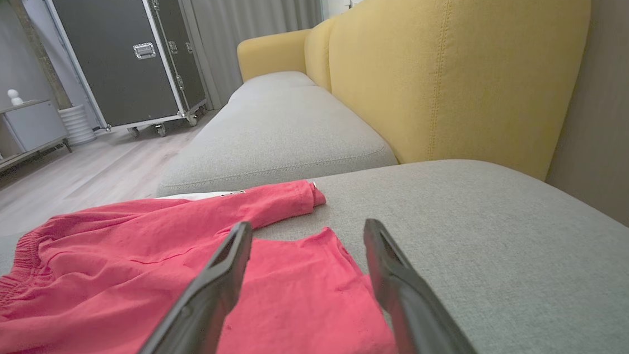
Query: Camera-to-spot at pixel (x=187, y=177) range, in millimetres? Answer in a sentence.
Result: From where the picture was taken, the spot at pixel (x=187, y=177) is about 592mm away.
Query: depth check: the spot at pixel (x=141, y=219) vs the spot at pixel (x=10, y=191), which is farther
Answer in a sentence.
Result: Seen from the camera, of the spot at pixel (x=141, y=219) and the spot at pixel (x=10, y=191) the further one is the spot at pixel (x=10, y=191).
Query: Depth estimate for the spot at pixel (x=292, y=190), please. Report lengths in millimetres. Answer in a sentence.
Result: The photo places the spot at pixel (x=292, y=190) at a depth of 310mm.
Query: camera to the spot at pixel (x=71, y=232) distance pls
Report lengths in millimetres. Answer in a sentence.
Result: The camera is separated from the spot at pixel (x=71, y=232) by 256mm.
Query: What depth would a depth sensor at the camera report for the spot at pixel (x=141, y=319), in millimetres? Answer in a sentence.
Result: From where the picture was taken, the spot at pixel (x=141, y=319) is about 182mm away.
